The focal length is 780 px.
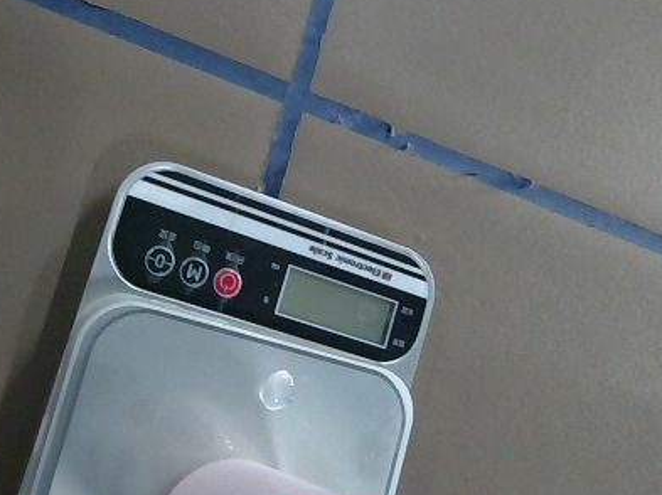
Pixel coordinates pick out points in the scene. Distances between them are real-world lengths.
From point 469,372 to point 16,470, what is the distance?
0.692 feet

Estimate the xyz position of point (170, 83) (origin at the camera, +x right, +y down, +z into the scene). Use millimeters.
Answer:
(-68, -70, 327)

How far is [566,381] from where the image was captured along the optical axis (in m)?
0.414

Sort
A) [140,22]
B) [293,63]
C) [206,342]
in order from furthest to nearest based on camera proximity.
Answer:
[293,63], [140,22], [206,342]

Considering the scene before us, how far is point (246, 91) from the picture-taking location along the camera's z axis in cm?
34.0

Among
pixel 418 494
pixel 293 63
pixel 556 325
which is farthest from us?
pixel 556 325

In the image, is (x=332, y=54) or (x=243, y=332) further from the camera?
(x=332, y=54)

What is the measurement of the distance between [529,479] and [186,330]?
207 millimetres

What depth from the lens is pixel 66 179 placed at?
1.020ft

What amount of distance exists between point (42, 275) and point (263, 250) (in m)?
0.089

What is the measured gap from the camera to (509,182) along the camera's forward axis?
396 millimetres

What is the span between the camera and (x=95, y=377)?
0.936ft

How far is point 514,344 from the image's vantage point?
1.313 feet

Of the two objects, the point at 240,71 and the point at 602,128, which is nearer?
the point at 240,71

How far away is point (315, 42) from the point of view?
35.2cm

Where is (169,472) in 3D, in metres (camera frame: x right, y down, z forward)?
(-0.062, 0.086, 0.300)

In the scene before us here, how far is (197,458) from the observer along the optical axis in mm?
304

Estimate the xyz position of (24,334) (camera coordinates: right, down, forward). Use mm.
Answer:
(-122, 35, 305)

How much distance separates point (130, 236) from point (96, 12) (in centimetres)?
9.6

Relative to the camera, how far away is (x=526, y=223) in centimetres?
40.2

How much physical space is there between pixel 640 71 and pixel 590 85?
0.035 m

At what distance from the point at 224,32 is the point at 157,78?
0.037 metres
